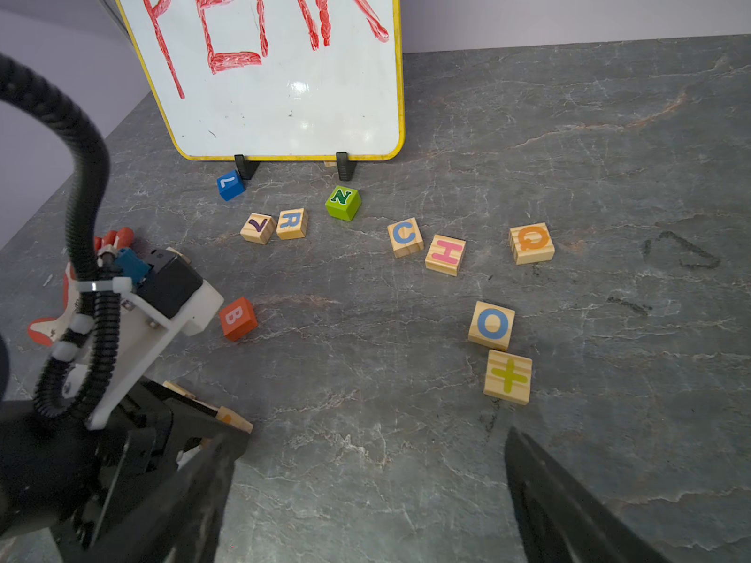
Q1. Fingers closer to the blue cube at [232, 188] or the block at [507, 380]?
A1. block

